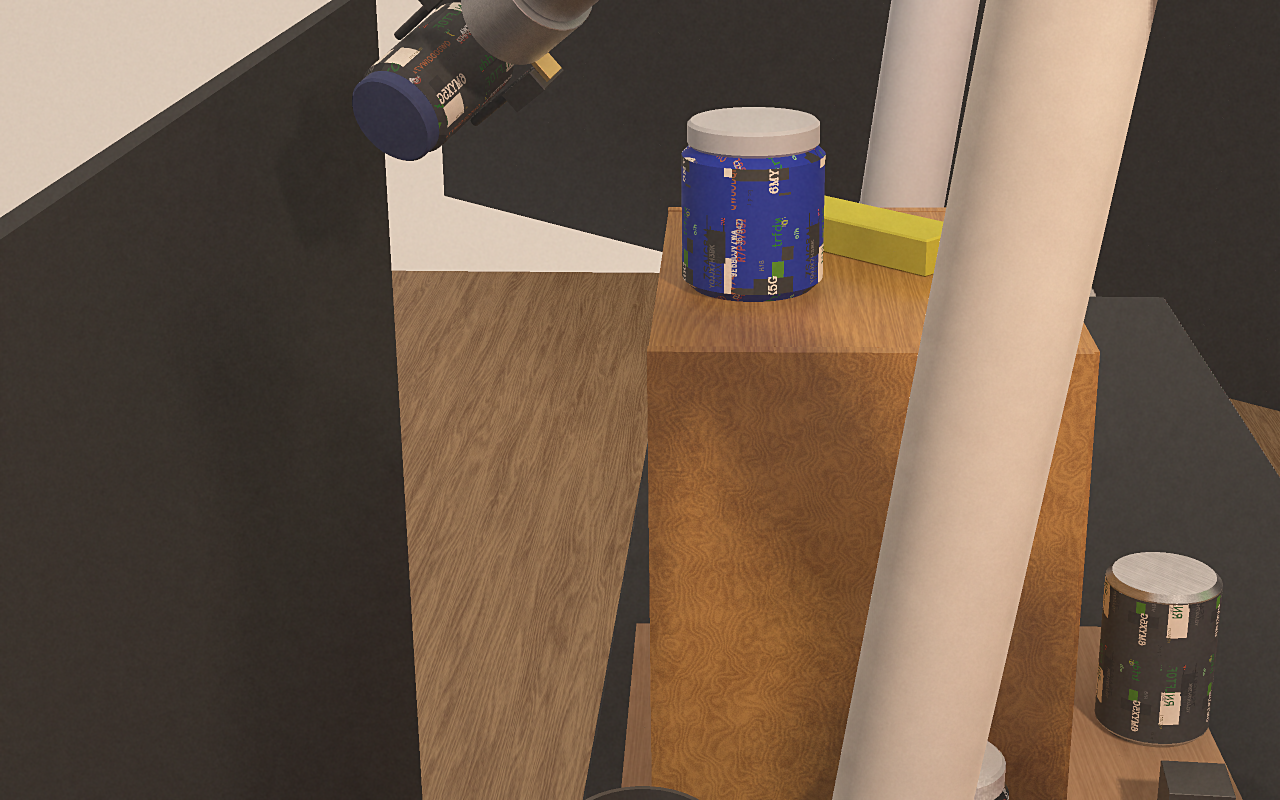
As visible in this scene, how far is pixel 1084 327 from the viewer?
3.481 ft

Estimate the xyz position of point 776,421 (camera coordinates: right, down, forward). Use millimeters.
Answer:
(74, 12, 1039)

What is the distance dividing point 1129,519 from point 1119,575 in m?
0.375

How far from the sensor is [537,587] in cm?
367.3

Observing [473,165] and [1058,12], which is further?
[473,165]

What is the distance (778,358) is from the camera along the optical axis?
1.026 meters

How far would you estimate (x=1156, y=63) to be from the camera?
4.538 metres

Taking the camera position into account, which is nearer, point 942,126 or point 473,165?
point 942,126

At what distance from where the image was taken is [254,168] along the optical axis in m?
1.660

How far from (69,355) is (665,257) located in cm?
38.9

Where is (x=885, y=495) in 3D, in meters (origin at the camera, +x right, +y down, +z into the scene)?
(0.135, 0.053, 1.050)

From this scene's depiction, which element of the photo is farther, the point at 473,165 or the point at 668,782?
the point at 473,165

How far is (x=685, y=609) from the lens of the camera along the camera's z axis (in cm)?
108.0

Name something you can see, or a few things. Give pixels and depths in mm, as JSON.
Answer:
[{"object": "can", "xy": [1158, 648], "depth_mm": 1220}]

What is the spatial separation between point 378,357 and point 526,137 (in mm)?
4137

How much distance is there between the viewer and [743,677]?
1093 millimetres

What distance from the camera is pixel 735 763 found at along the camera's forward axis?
43.80 inches

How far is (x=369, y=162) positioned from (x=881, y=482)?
120.6 cm
